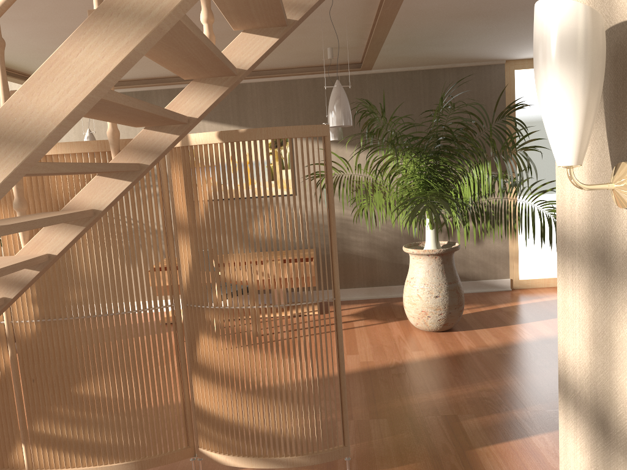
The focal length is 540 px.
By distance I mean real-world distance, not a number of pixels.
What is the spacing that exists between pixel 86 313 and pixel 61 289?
0.49ft

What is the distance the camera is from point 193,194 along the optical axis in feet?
8.00

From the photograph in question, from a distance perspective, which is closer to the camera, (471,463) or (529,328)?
(471,463)

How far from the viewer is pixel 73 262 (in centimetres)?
241

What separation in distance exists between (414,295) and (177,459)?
98.0 inches

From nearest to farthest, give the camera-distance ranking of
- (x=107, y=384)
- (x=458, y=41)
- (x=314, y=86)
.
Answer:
(x=107, y=384) → (x=458, y=41) → (x=314, y=86)

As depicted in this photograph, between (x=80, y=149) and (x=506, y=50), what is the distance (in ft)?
13.4

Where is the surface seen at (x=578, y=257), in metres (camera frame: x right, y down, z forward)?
(0.55, 0.05, 1.14)

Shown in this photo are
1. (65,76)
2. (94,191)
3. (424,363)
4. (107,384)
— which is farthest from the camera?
(424,363)

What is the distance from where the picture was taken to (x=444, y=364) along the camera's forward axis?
3.87 meters

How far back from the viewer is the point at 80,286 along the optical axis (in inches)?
96.0

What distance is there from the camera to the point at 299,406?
2.47 metres

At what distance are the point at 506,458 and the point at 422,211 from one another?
1.62 metres

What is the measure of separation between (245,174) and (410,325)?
2.94 m

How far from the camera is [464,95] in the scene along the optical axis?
5.61 m

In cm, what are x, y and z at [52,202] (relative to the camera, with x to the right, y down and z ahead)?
(-115, -14, 238)

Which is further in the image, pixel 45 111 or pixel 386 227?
pixel 386 227

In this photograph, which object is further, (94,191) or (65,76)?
(94,191)

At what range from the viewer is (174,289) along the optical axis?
255cm

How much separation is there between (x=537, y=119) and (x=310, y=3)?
427cm

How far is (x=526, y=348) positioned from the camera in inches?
161

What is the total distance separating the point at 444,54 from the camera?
16.4ft

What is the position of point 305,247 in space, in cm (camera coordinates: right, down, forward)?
(-8, 14, 586)
